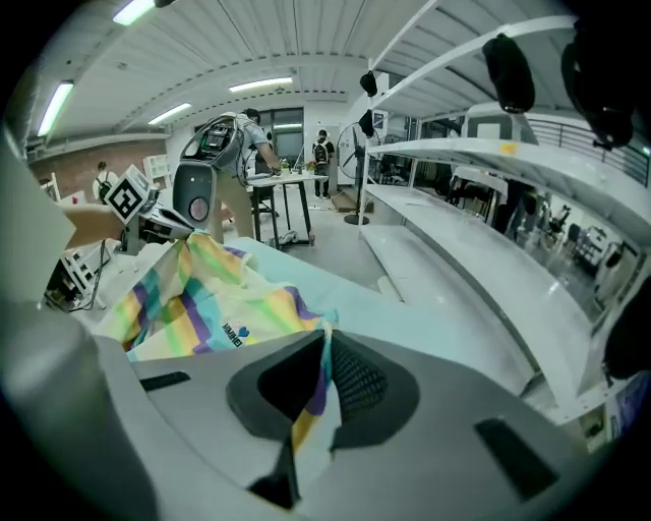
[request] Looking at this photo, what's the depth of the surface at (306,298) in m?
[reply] 0.269 m
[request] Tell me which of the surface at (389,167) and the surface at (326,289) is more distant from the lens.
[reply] The surface at (389,167)
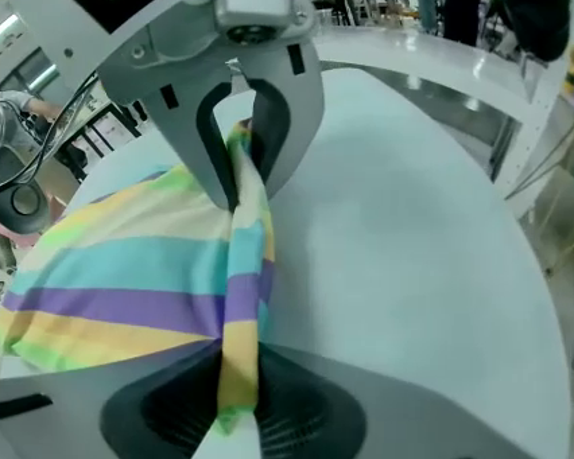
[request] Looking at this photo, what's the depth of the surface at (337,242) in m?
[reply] 0.150 m
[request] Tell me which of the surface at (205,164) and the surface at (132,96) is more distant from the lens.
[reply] The surface at (205,164)
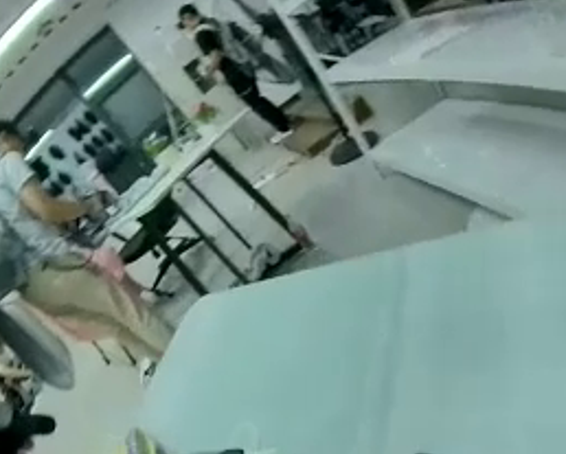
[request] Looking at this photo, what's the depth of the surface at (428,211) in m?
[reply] 1.417 m
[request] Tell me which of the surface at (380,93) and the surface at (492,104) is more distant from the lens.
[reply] The surface at (380,93)
